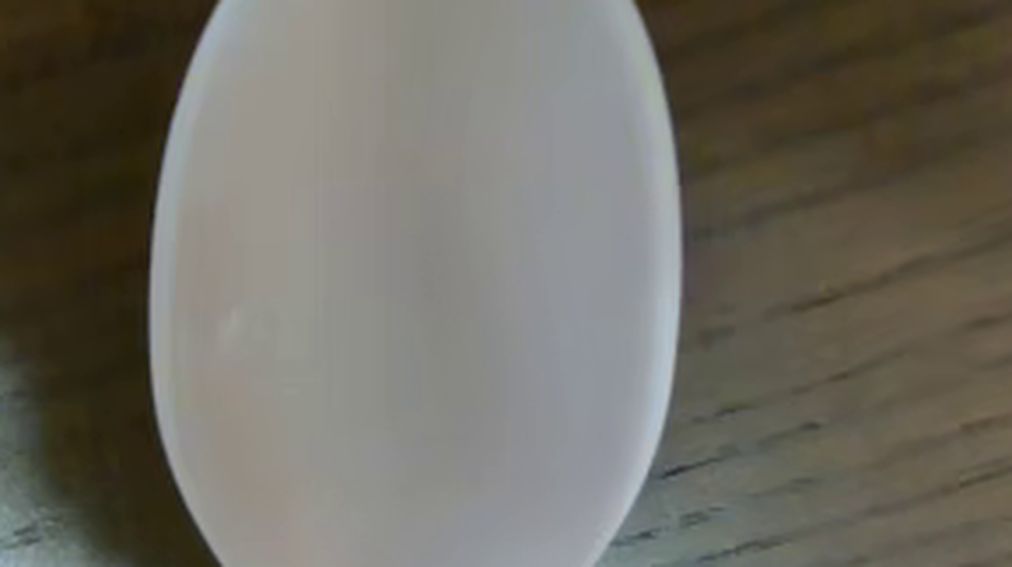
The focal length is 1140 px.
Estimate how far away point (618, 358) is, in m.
0.078
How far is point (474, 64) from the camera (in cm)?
7.0
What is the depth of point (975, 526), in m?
0.088
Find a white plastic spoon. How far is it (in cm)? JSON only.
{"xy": [418, 187], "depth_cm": 7.2}
